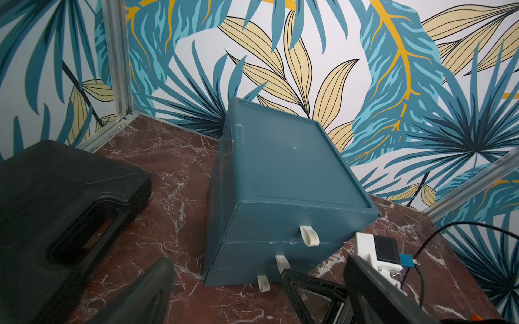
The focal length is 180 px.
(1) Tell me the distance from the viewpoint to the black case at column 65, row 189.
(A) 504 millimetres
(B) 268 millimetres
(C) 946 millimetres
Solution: (B) 268 millimetres
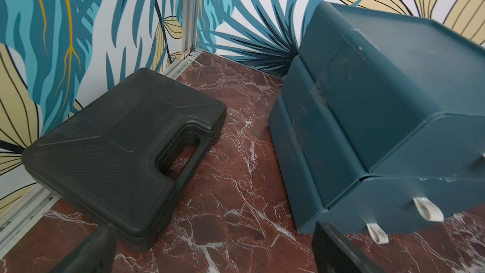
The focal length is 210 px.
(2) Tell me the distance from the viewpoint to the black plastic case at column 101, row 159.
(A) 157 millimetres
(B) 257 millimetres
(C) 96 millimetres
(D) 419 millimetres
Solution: (B) 257 millimetres
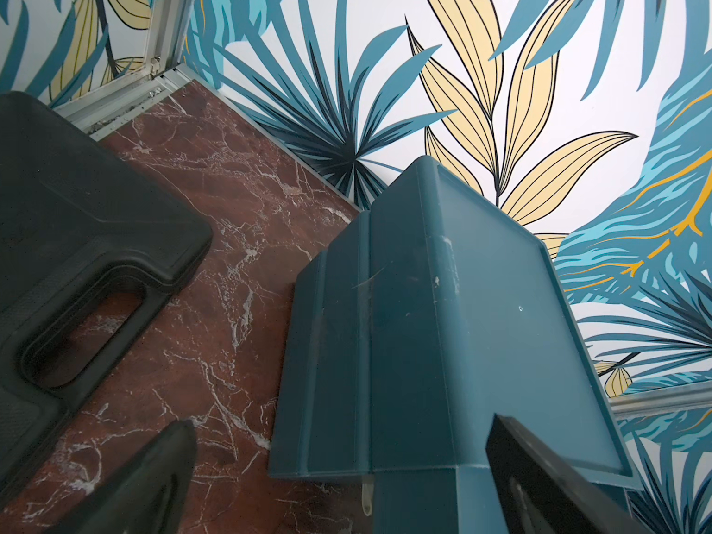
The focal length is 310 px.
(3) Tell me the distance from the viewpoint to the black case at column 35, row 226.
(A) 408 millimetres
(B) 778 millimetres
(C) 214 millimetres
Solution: (C) 214 millimetres
